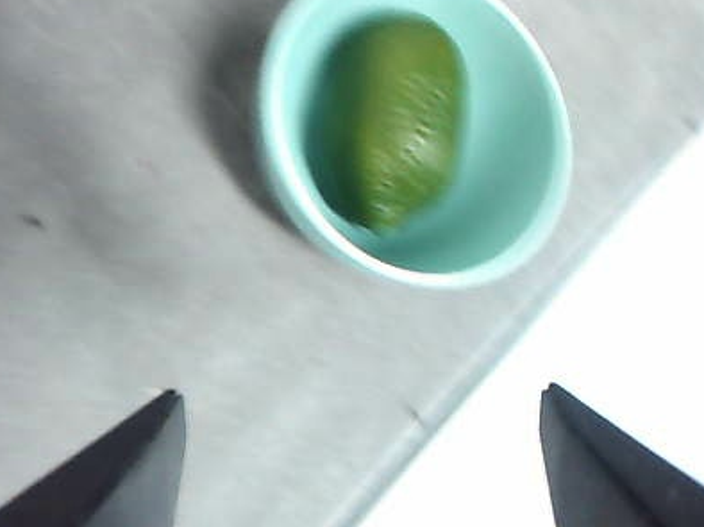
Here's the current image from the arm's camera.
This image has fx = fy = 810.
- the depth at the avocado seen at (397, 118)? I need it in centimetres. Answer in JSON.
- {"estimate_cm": 28.9}
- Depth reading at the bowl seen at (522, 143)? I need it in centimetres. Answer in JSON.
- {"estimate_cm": 32.0}
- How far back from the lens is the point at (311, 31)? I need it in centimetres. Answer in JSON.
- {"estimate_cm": 30.0}
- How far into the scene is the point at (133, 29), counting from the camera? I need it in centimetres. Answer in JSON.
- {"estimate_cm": 30.1}
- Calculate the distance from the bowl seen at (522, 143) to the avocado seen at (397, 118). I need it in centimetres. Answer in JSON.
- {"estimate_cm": 6.0}
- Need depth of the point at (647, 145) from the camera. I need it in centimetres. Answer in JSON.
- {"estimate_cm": 40.0}
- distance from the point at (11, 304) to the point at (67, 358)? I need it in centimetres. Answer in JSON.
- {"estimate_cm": 2.5}
